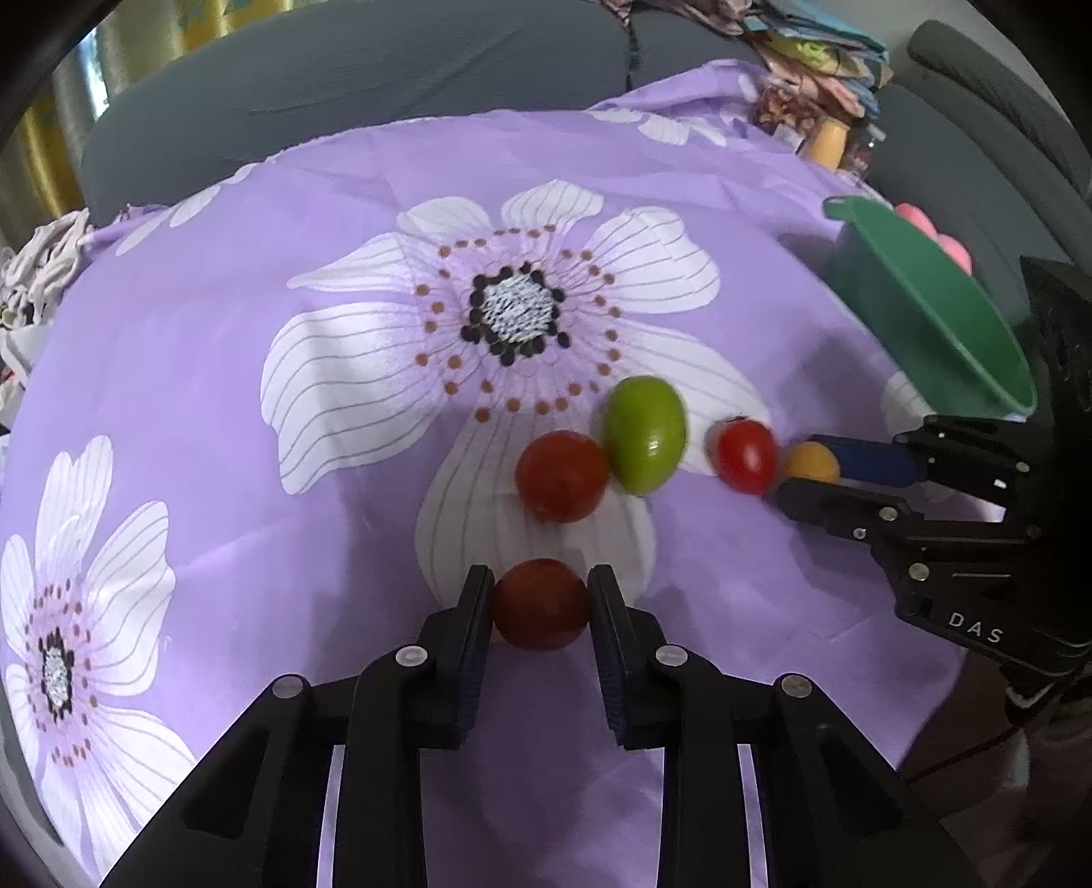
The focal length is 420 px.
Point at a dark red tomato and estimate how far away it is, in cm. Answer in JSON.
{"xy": [563, 473], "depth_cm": 13.4}
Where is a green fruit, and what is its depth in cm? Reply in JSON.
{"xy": [646, 414], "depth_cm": 14.2}
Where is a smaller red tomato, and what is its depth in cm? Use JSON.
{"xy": [744, 442], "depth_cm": 15.1}
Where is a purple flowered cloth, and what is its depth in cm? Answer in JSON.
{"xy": [293, 383], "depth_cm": 13.3}
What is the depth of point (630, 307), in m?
0.187
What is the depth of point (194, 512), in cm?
12.7
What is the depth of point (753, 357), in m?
0.187
